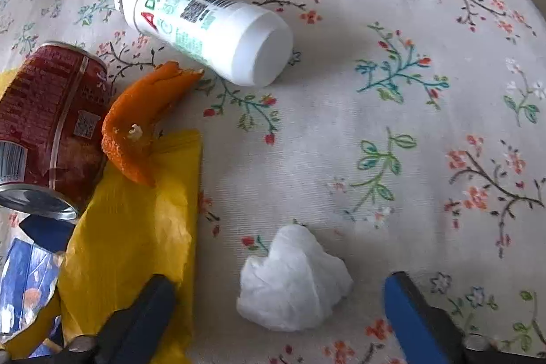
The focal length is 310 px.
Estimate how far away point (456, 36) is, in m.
0.123
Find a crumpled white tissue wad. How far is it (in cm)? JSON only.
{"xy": [293, 278], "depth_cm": 10.2}
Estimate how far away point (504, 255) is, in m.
0.096
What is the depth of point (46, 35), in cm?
16.7
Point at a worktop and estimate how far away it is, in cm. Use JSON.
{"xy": [433, 101], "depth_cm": 11.6}
